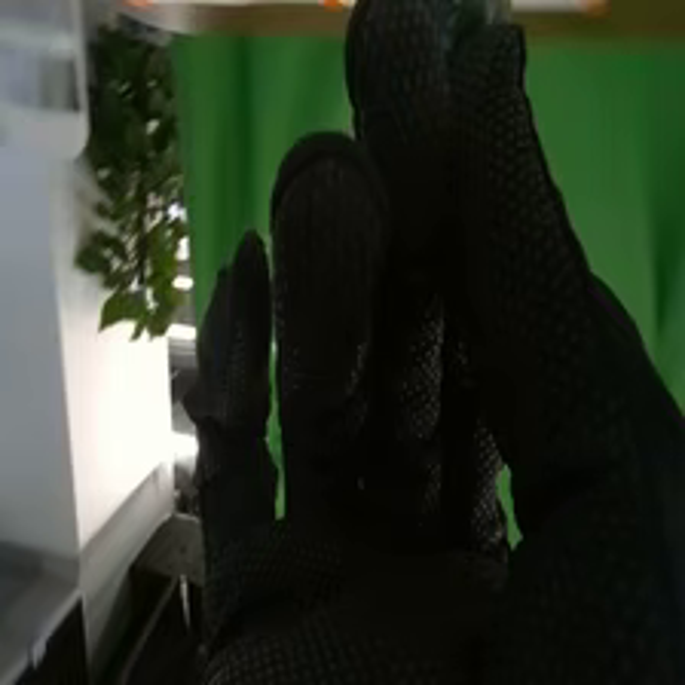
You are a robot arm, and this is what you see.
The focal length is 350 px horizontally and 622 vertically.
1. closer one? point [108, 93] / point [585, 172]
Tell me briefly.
Looks like point [585, 172].
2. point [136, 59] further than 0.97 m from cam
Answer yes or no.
Yes
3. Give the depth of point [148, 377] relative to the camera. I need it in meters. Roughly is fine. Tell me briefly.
It's 3.2 m away.
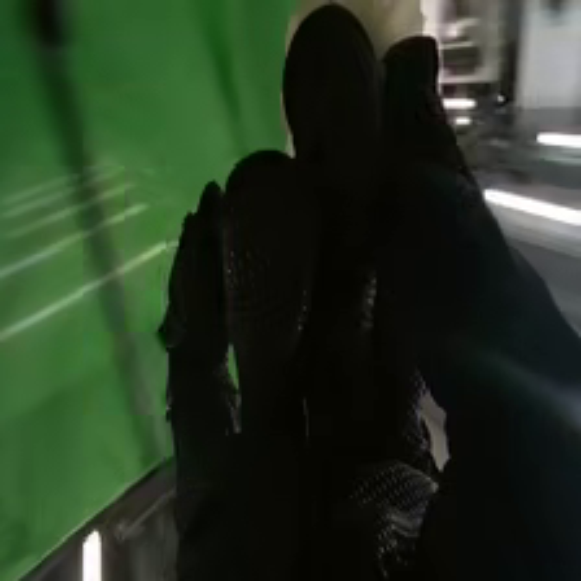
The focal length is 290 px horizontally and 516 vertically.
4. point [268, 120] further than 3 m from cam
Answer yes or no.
No
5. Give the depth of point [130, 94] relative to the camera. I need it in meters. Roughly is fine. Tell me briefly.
It's 1.0 m away.
